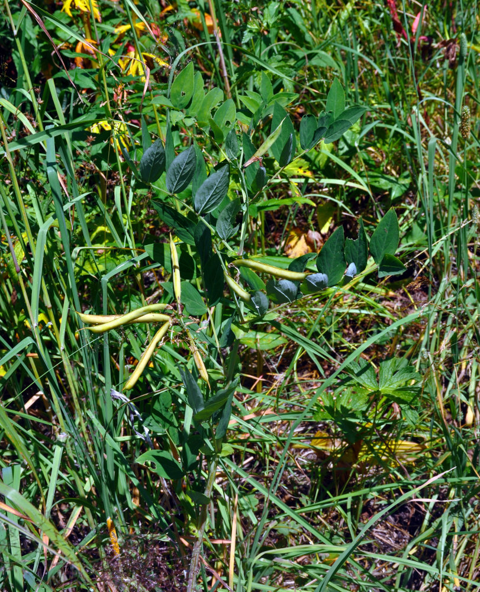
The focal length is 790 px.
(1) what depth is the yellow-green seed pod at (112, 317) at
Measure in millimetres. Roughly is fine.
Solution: 496 mm
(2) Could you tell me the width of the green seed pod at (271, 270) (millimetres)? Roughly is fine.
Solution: 6 mm
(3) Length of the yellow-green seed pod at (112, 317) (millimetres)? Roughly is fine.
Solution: 55 mm
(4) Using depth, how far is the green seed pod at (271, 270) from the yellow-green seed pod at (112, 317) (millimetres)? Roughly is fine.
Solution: 103 mm
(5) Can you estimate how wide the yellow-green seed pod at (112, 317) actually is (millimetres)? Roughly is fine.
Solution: 6 mm
